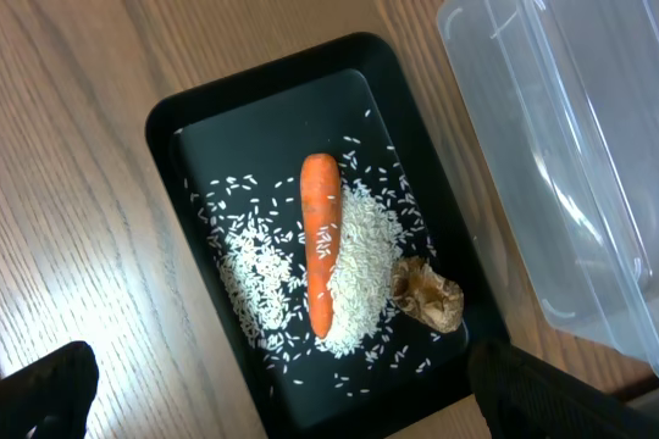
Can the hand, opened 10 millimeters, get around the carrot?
no

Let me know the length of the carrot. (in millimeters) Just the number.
133

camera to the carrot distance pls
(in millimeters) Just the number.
287

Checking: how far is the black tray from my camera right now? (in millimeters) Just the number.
289

